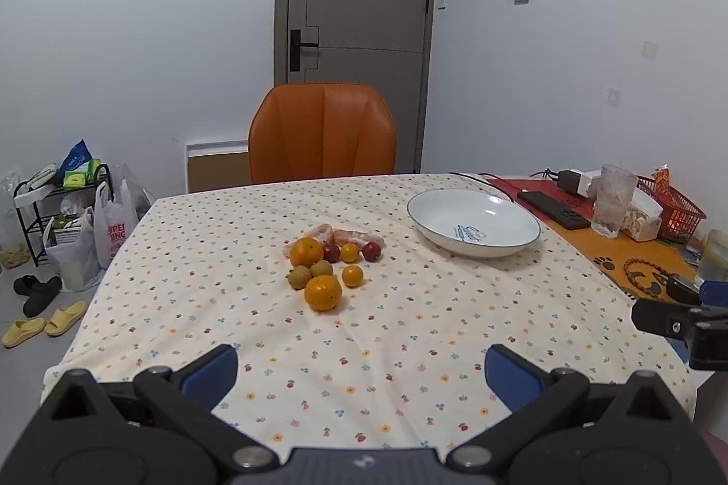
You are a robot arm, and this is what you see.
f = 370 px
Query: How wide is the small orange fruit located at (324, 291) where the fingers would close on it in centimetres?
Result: 4.0 centimeters
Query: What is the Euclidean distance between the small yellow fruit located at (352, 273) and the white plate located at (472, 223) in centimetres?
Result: 26.0 centimeters
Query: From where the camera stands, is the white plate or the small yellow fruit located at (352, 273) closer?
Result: The small yellow fruit
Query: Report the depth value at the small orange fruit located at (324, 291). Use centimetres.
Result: 38.9 centimeters
